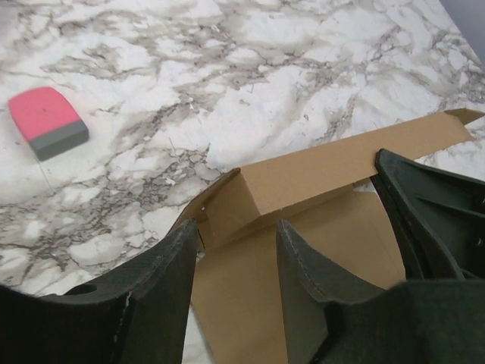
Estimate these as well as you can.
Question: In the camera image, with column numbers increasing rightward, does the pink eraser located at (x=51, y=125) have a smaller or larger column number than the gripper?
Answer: Smaller

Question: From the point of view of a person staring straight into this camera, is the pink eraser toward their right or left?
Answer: Right

